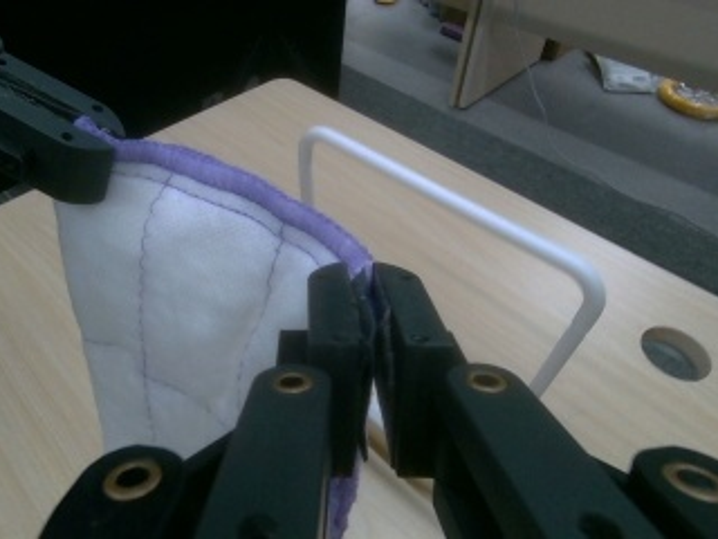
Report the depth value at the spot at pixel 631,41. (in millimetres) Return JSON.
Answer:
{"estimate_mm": 1367}
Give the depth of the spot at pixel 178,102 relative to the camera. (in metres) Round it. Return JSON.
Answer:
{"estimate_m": 1.33}
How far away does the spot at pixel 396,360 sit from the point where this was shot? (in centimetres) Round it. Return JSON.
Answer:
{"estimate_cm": 8}
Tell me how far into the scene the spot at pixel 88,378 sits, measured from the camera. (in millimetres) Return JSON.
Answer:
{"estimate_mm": 346}
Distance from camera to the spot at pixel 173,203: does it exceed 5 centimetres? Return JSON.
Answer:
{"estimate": true}
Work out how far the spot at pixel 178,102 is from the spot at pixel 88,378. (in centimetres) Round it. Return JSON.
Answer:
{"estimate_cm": 117}
